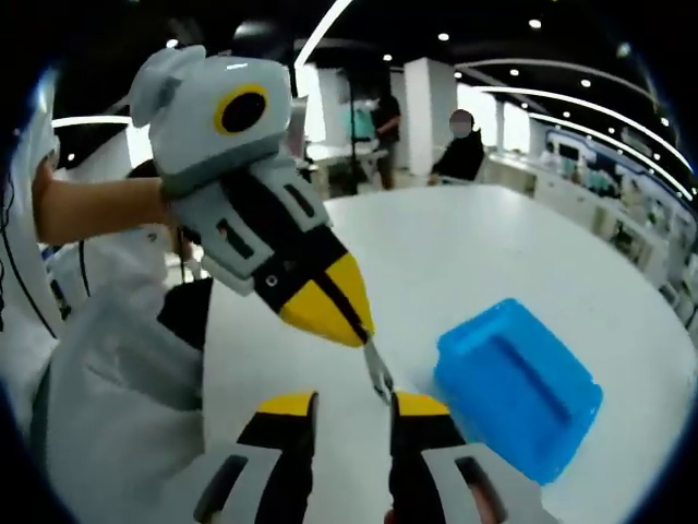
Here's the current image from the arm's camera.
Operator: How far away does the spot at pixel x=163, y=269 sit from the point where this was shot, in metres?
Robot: 0.655 m.
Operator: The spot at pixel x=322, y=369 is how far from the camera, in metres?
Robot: 0.233 m.
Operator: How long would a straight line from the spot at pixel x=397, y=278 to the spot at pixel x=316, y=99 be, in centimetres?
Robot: 403.0 cm.
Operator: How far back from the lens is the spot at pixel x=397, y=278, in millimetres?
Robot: 355 mm.
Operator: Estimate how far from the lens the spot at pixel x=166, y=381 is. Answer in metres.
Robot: 0.186 m.
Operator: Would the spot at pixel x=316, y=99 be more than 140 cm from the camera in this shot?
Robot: Yep.
